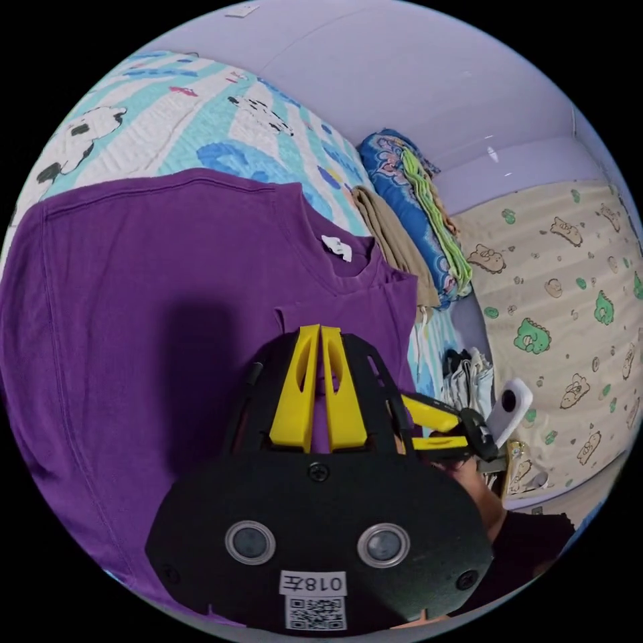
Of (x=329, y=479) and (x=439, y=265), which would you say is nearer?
(x=329, y=479)

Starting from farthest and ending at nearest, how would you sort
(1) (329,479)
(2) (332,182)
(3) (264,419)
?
(2) (332,182)
(3) (264,419)
(1) (329,479)

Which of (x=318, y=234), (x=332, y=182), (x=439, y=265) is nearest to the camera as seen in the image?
(x=318, y=234)

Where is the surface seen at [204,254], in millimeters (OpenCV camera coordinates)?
(-81, -49, 106)

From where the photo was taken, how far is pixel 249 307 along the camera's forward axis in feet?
0.41

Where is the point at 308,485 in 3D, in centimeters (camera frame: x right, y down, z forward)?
(-0.5, 4.5, 4.2)

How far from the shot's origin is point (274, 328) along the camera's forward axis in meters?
0.14

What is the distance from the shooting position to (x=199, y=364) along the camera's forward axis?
0.304 feet

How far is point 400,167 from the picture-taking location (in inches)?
24.62

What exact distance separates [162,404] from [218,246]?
0.11 metres

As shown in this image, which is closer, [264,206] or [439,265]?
[264,206]

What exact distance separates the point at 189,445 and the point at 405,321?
1.038 ft

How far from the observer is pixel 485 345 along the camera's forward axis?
2.614 ft

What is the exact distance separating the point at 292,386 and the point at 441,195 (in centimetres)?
141.7

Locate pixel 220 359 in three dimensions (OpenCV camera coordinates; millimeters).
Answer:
(-63, 19, 103)

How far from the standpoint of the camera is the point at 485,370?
23.01 inches

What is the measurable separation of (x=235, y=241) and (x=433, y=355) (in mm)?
661

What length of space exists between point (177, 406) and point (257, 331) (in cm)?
7.1

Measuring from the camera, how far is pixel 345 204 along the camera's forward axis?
0.33m

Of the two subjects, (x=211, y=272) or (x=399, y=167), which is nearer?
(x=211, y=272)

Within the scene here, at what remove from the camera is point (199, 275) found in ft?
0.34

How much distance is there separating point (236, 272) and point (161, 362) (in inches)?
3.05

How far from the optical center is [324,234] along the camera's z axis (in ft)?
0.73
